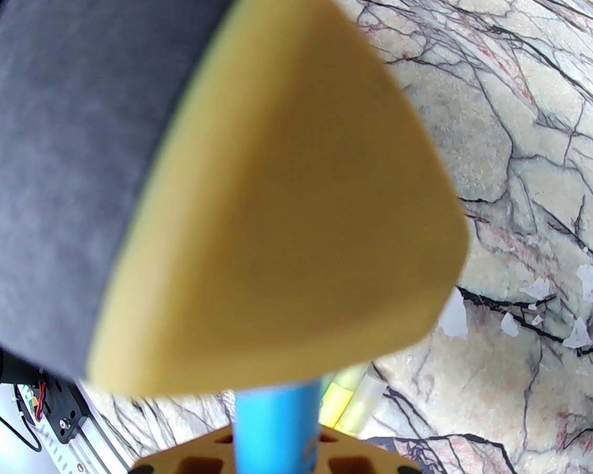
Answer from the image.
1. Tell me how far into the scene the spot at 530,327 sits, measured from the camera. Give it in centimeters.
The spot at 530,327 sits about 17 cm away.
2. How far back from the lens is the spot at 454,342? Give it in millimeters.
I'd estimate 187 mm.
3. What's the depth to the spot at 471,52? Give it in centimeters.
I'd say 23 cm.
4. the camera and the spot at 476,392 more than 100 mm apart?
Yes.
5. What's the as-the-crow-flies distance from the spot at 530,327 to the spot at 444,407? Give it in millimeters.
That's roughly 71 mm.
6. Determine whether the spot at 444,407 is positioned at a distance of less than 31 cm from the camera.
Yes.
